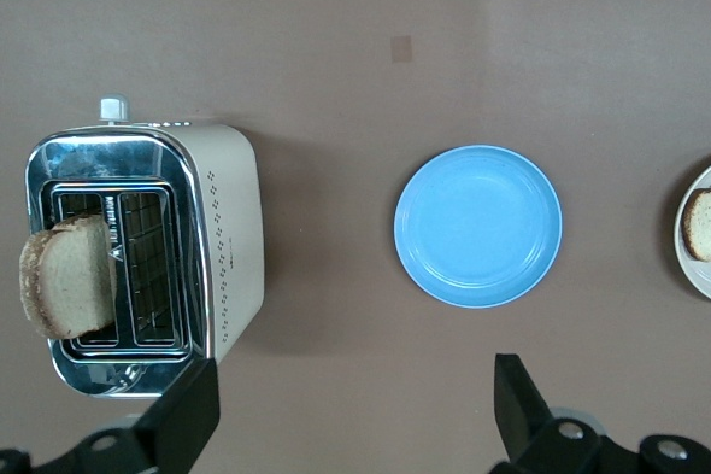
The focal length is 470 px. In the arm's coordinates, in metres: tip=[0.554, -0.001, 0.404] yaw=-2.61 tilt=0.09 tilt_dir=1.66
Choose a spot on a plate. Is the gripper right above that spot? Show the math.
Plate: at (477, 223)
Going straight down, the gripper lands at: (394, 183)
Gap right in the image ≈ 0.100 m
Gap up in the image ≈ -0.051 m
Image right, in the arm's axes = (cos(yaw), sin(yaw)) = (cos(-2.61), sin(-2.61)) = (-0.862, -0.507)
Image up, in the arm's axes = (-sin(yaw), cos(yaw)) = (0.507, -0.862)
Move = gap right · image right + gap up · image up = 0.100 · (-0.862, -0.507) + (-0.051) · (0.507, -0.862) = (-0.112, -0.007) m
Goal = tip + move = (0.554, -0.001) + (-0.112, -0.007) = (0.442, -0.008) m
Distance to move = √((-0.112)² + (-0.007)²) = 0.112 m
Lined up (within 0.02 m)? 0.112 ≥ 0.02, so no
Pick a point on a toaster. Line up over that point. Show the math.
Toaster: at (172, 187)
Going straight down, the gripper lands at: (394, 183)
Gap right in the image ≈ -0.181 m
Gap up in the image ≈ 0.028 m
Image right, in the arm's axes = (cos(yaw), sin(yaw)) = (cos(-2.61), sin(-2.61)) = (-0.862, -0.507)
Image up, in the arm's axes = (-sin(yaw), cos(yaw)) = (0.507, -0.862)
Move = gap right · image right + gap up · image up = -0.181 · (-0.862, -0.507) + 0.028 · (0.507, -0.862) = (0.170, 0.068) m
Goal = tip + move = (0.554, -0.001) + (0.170, 0.068) = (0.724, 0.067) m
Distance to move = √(0.170² + 0.068²) = 0.183 m
Lined up already (within 0.02 m)? 0.183 ≥ 0.02, so no
